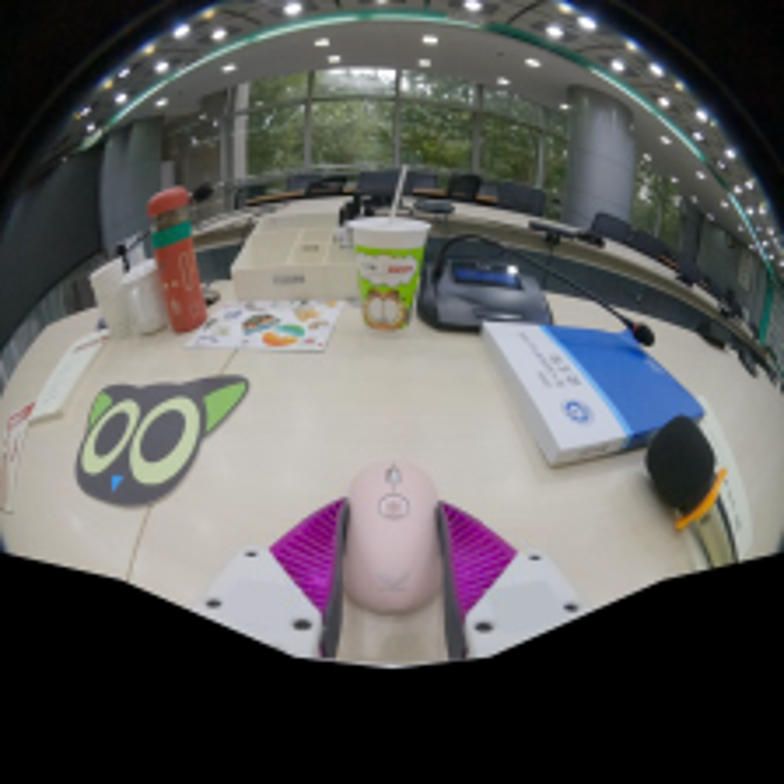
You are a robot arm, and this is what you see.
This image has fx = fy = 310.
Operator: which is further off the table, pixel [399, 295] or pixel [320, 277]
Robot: Pixel [399, 295] is higher.
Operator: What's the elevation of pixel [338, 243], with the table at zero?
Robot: Its height is 7.5 centimetres.
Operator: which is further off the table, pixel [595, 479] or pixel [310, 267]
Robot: It's pixel [310, 267].
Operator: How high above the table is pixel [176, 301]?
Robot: Its height is 5.3 centimetres.
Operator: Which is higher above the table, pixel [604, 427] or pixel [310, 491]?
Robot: It's pixel [604, 427].
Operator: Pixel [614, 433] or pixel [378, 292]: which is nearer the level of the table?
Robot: Pixel [614, 433] is lower.
